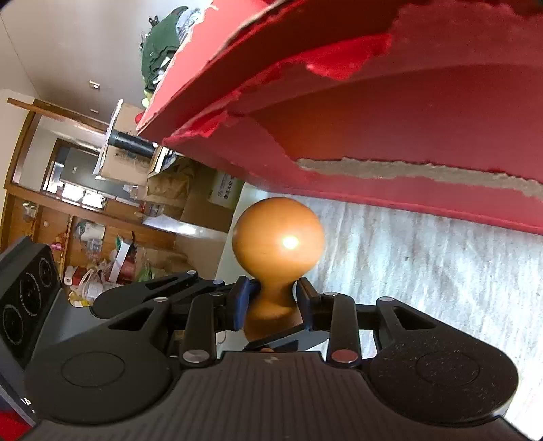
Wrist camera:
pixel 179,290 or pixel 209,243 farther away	pixel 209,243
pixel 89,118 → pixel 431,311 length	263.0 cm
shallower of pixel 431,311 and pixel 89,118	pixel 431,311
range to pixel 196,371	4.9 cm
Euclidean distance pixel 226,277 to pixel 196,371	21.4 cm
